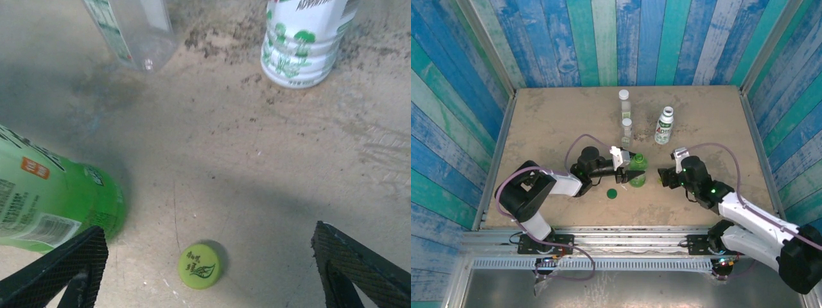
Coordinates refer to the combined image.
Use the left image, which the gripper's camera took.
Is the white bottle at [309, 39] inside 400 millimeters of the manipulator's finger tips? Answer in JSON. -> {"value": true}
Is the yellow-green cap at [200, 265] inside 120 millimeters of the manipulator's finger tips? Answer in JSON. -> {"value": true}
